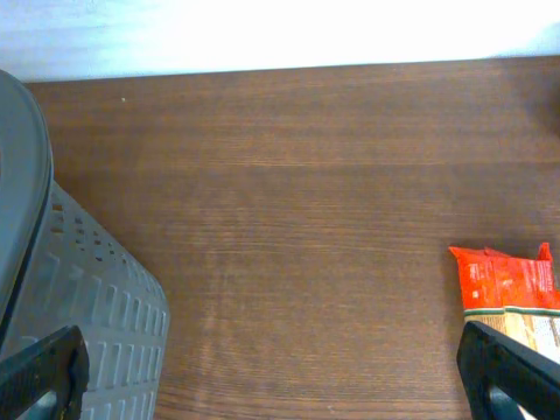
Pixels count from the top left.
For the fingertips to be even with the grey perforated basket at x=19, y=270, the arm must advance 0.046 m.
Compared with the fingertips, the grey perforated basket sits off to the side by 0.095 m to the left.
